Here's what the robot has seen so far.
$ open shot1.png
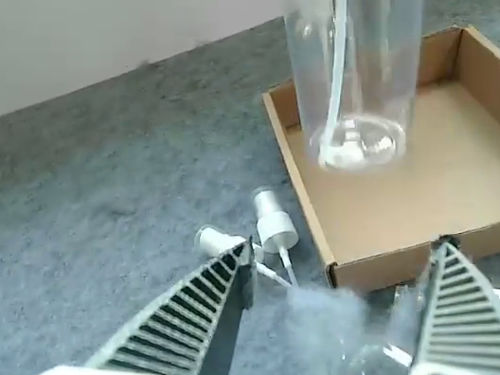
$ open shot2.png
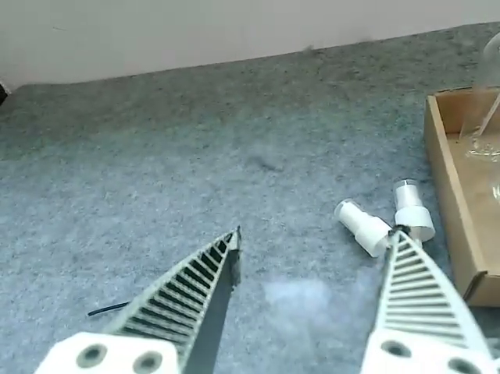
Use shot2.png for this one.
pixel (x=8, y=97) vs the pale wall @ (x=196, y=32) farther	pixel (x=8, y=97)
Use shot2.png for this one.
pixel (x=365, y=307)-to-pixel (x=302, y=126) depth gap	12.0 cm
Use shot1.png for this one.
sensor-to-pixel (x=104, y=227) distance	31.5 cm
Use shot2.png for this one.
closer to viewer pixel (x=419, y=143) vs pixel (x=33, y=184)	pixel (x=419, y=143)
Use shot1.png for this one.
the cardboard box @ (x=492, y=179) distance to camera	25.7 cm
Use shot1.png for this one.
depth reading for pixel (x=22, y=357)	26.4 cm
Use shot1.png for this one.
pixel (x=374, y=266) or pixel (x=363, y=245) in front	pixel (x=374, y=266)
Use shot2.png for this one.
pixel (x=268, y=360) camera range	21.2 cm
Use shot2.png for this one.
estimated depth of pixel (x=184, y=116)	39.2 cm
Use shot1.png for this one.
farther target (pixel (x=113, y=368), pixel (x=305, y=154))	pixel (x=305, y=154)
